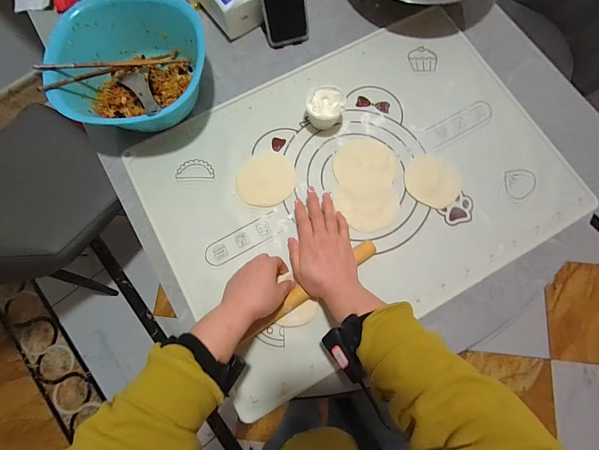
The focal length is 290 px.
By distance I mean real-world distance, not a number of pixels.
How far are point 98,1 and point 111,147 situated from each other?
0.265 meters

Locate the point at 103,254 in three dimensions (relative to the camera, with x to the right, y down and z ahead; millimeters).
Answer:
(-856, 127, 1282)

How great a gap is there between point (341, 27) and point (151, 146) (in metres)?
0.451

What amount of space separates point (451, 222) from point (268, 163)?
339mm

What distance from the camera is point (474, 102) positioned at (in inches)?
22.33

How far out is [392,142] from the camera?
54.3 centimetres

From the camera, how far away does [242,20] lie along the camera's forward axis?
56.6 centimetres

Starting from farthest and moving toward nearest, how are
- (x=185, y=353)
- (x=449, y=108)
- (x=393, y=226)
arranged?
(x=449, y=108)
(x=393, y=226)
(x=185, y=353)

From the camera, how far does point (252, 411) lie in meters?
0.438

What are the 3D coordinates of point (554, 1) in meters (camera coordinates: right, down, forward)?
(0.845, -0.740, 0.973)

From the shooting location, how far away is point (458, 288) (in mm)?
483

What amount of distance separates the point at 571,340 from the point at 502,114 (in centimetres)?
127.6

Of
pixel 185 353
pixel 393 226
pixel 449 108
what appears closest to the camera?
pixel 185 353

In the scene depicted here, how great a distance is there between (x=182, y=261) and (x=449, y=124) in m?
0.544

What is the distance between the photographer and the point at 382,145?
1.762 feet

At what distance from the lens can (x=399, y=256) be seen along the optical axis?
0.497 meters

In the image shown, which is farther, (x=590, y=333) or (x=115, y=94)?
(x=590, y=333)

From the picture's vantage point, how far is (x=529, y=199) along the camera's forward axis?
52.4 centimetres

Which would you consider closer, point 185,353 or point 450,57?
point 185,353

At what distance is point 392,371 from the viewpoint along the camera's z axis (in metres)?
0.292

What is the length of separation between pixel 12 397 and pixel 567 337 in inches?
91.66

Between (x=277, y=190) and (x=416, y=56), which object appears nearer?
(x=277, y=190)

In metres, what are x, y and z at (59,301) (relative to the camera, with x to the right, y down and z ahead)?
(-1.003, 0.319, 1.224)
